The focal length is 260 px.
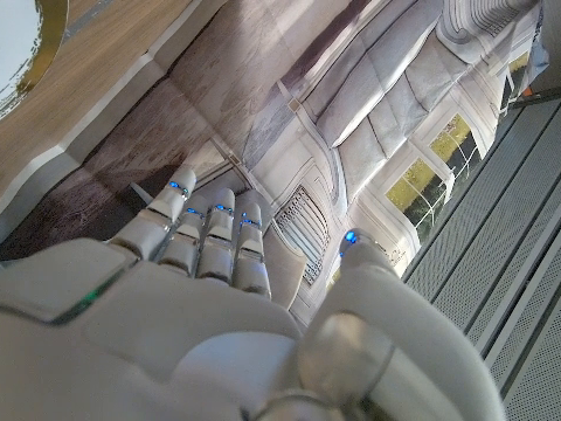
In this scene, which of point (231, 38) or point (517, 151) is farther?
point (517, 151)

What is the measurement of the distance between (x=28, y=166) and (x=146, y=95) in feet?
0.83

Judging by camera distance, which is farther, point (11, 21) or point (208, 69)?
point (208, 69)

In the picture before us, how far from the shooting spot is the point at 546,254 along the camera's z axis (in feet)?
4.39

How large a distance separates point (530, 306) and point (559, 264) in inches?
9.08

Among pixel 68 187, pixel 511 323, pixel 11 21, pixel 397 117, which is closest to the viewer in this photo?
pixel 11 21

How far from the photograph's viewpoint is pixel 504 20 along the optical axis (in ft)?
3.02

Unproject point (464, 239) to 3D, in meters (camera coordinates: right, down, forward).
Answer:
(1.059, 0.156, 1.628)

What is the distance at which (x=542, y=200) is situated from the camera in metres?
1.53

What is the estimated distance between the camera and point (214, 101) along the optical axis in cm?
51.4

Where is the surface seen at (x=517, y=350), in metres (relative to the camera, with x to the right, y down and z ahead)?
(0.961, 0.532, 1.159)

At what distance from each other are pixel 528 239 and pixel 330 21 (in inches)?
58.02

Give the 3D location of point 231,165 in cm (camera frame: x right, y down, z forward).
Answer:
(-10.3, -8.6, 53.1)

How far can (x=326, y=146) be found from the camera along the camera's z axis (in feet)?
2.10

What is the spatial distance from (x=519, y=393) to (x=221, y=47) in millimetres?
1494

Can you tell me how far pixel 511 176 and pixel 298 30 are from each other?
1.80 metres

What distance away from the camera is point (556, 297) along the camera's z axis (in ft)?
3.97

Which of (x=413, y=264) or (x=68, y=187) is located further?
(x=413, y=264)

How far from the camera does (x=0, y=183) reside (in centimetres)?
40.5

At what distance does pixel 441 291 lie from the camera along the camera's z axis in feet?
4.88

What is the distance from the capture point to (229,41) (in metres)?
0.51

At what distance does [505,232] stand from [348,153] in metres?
1.31

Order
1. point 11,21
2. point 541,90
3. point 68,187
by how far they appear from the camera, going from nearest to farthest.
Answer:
1. point 11,21
2. point 68,187
3. point 541,90
